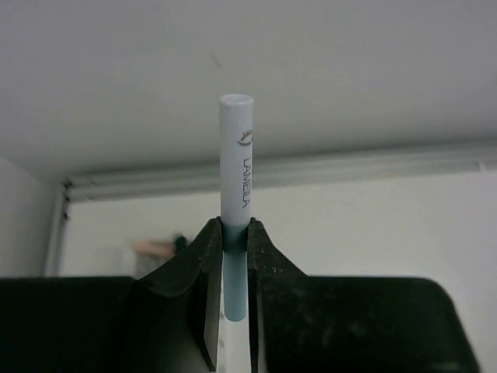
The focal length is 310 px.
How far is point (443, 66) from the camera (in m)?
0.383
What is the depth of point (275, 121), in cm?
46.3
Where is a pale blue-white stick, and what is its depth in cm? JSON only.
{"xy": [235, 106], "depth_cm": 10.3}
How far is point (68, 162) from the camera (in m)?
0.518
